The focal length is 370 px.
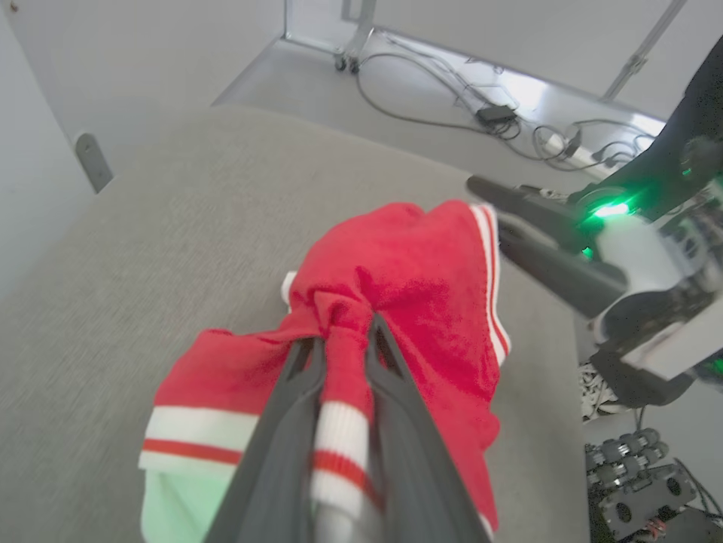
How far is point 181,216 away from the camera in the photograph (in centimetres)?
37.7

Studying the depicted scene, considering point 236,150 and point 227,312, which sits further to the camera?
point 236,150

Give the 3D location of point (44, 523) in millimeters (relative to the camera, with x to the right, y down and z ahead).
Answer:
(-191, 153, 212)

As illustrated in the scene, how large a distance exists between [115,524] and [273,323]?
0.544 ft

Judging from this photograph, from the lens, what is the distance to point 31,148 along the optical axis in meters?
0.390

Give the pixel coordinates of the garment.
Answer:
(413,280)

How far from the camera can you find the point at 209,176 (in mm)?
422

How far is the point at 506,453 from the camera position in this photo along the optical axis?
31.5 centimetres

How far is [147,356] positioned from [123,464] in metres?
0.076

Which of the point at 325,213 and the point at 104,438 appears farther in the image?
the point at 325,213

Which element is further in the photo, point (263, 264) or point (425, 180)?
point (425, 180)

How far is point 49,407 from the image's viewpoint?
249mm

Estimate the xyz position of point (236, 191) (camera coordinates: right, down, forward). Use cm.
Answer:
(-14.2, -9.0, 41.3)

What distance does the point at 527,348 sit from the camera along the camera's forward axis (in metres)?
0.387

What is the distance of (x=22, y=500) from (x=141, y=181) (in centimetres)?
30.5

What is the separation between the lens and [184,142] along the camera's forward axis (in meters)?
0.453

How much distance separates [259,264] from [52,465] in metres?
0.209

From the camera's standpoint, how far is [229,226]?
0.378 m
